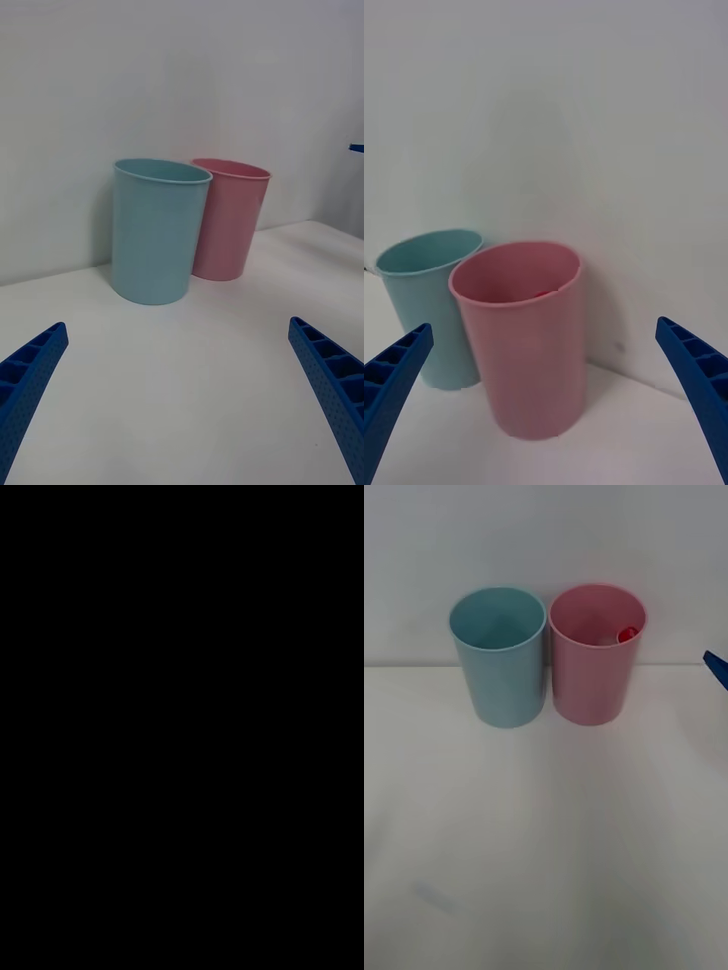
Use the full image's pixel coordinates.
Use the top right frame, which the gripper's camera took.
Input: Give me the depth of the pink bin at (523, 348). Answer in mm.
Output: 327mm
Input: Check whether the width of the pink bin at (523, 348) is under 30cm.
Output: yes
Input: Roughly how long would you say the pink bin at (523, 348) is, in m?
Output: 0.268m
